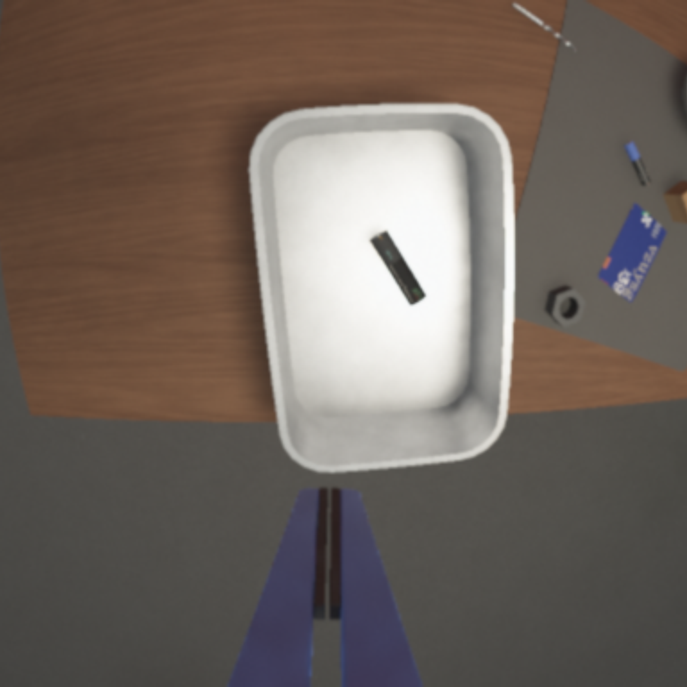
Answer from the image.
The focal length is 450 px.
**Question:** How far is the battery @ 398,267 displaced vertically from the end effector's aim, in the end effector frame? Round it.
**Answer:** Up by 1 inch

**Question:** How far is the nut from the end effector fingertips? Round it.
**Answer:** Around 14 inches

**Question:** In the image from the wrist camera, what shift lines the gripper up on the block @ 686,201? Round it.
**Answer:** Right by 13 inches / up by 4 inches

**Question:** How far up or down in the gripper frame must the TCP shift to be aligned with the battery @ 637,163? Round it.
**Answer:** Up by 5 inches

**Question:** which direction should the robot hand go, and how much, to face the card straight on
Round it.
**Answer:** Right by 11 inches / up by 2 inches

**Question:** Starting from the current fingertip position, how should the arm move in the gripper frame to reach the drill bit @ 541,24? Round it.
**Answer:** Right by 7 inches / up by 10 inches / forward by 11 inches

